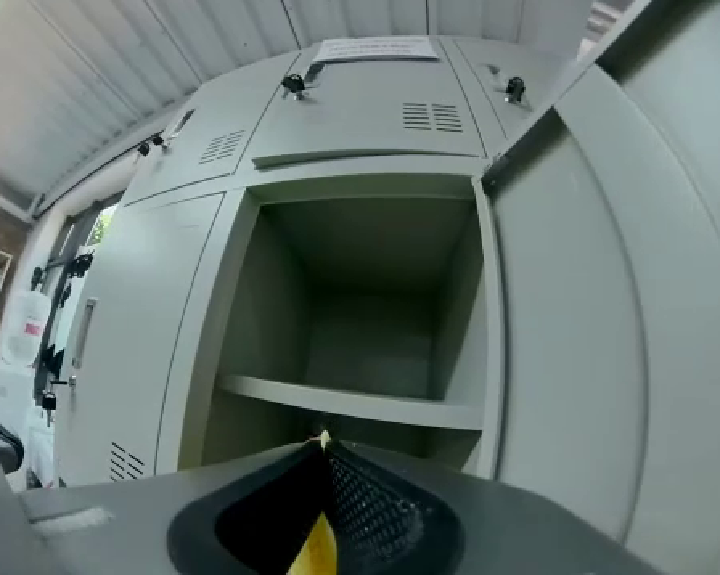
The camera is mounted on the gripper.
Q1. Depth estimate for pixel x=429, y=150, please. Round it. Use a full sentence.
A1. The photo places pixel x=429, y=150 at a depth of 24cm.

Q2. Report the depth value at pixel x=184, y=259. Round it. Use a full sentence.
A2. The range from the camera to pixel x=184, y=259 is 23cm.

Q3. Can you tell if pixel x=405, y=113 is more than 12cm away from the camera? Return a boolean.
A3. True

